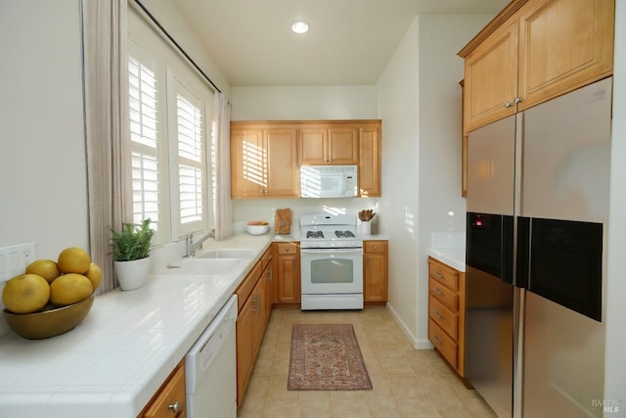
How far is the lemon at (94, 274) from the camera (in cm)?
104.6
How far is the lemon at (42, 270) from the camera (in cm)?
93.4
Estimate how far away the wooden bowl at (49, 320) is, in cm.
85.5
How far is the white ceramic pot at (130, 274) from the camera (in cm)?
137.4
